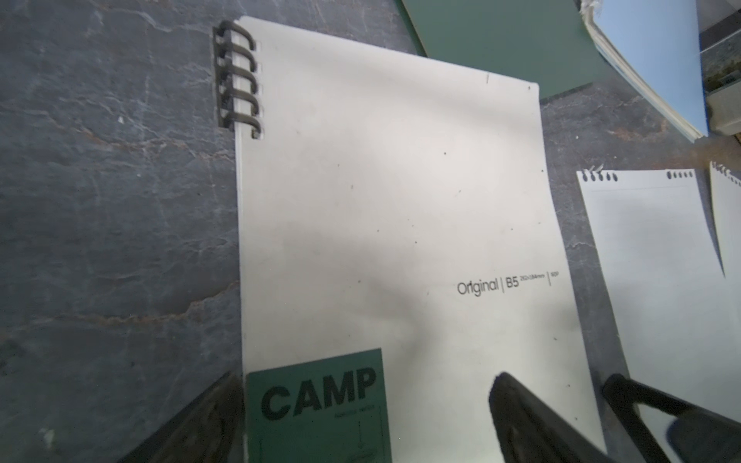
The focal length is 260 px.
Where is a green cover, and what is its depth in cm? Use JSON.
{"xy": [317, 417], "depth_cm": 10.3}
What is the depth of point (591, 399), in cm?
16.0
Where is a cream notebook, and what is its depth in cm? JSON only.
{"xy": [402, 253], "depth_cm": 13.2}
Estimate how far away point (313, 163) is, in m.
0.12
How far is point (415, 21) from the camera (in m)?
0.16
